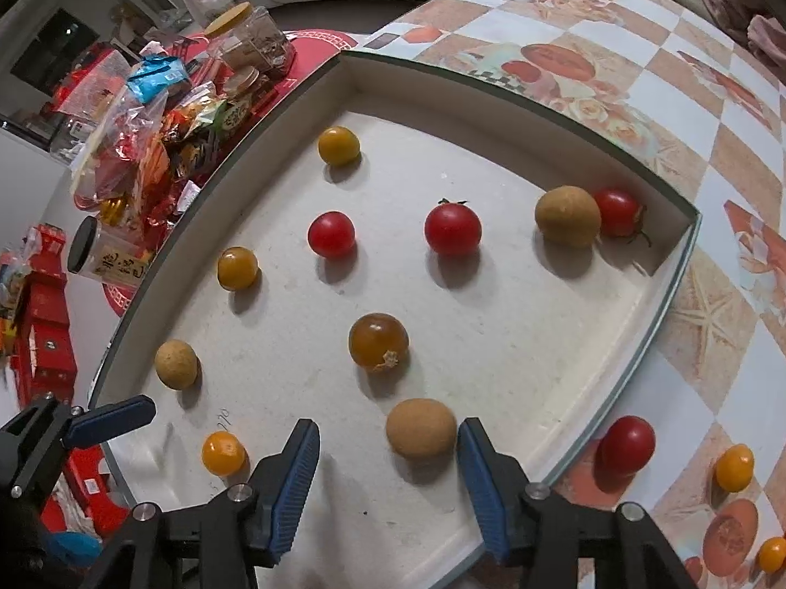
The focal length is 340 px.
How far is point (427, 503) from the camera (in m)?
0.128
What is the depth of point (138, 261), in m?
0.451
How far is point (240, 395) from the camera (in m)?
0.160
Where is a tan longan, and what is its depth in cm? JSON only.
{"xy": [421, 428], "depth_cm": 11.3}
